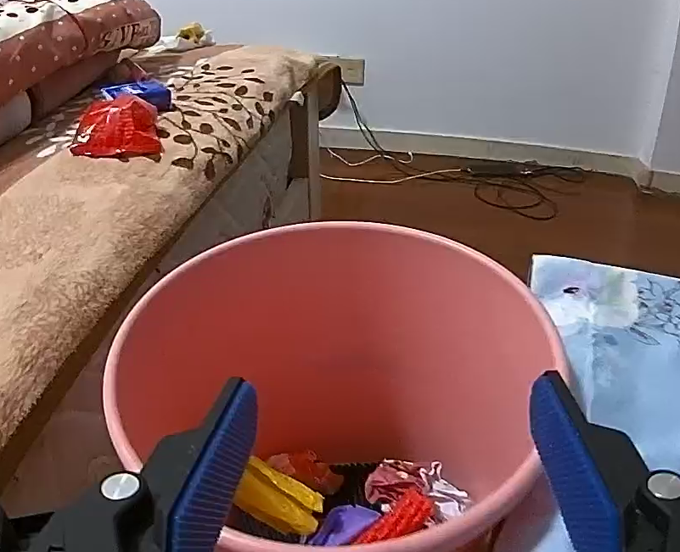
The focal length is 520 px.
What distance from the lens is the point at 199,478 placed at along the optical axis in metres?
0.085

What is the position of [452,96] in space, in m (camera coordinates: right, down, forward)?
(0.367, -0.594, 1.626)

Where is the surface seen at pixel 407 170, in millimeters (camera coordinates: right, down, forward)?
(213, -339, 1642)

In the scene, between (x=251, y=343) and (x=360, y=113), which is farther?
(x=360, y=113)

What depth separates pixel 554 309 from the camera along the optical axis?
31.0cm

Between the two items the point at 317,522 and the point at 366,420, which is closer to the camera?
the point at 317,522

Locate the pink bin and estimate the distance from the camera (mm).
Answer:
[337,283], 350 mm

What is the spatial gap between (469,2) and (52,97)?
1318 millimetres

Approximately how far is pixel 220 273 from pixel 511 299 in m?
0.174

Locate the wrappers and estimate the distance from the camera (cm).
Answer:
(342, 527), 33.8 cm

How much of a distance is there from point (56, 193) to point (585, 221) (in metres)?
1.387

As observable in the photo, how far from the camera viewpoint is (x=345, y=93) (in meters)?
1.680

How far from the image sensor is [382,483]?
1.190 ft

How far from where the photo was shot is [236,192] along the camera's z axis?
62.0cm

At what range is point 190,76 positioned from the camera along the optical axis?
0.713 metres

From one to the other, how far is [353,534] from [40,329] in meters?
0.248

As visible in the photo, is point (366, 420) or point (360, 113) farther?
point (360, 113)

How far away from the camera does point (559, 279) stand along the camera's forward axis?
1.086 ft

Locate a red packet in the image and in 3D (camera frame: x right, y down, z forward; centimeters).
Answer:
(118,128), at (-22.8, -14.5, 48.2)

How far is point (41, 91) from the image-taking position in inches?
21.23
